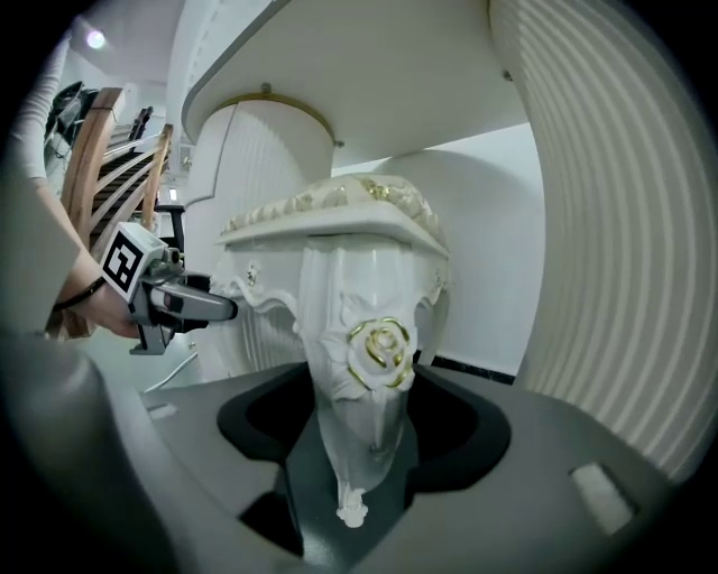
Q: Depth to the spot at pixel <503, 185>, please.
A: It's roughly 39.6 cm from the lens.
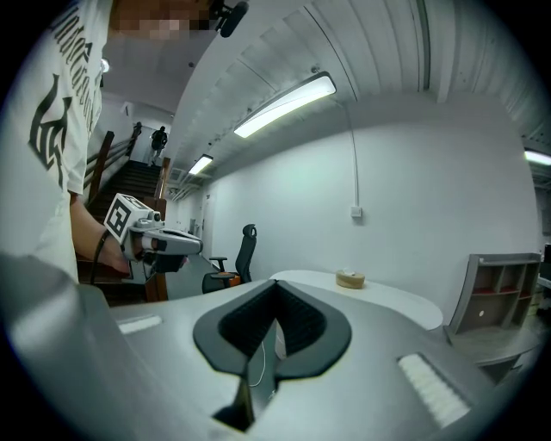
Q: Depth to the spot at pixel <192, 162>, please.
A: It's roughly 304.9 cm from the lens.
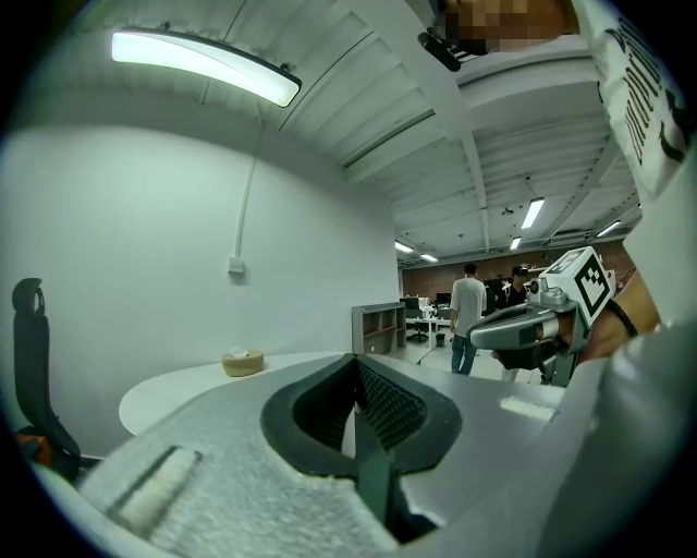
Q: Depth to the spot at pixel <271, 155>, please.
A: It's roughly 112.8 cm from the lens.
